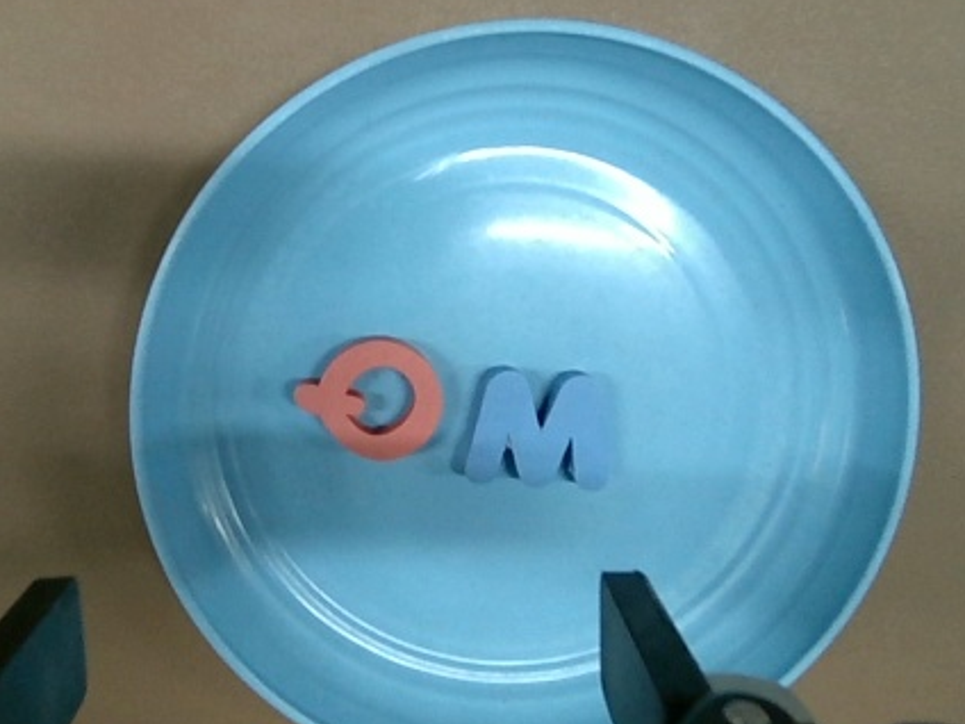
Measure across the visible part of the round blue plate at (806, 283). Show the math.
Real size ≈ 19.7 cm
Edge pixels: (173, 587), (868, 212)
Size in pixels = √((868 − 173)² + (587 − 212)²) = 790 px
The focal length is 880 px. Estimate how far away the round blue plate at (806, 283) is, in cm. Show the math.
Depth = focal length × real size ÷ size in pixels = 880 × 19.7 ÷ 790 = 21.9 cm
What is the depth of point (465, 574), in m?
0.246
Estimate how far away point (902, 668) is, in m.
0.256
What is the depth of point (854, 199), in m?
0.214
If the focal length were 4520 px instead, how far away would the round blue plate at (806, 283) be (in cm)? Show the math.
Depth = focal length × real size ÷ size in pixels = 4520 × 19.7 ÷ 790 = 112.7 cm
